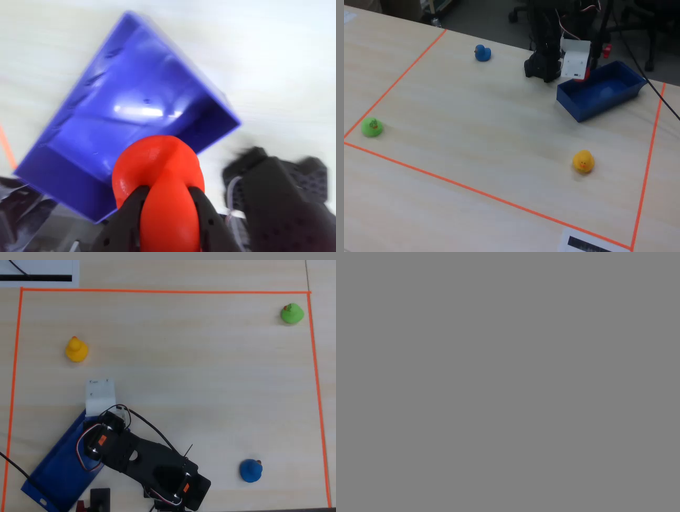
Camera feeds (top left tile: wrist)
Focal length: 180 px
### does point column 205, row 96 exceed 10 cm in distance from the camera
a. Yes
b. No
a

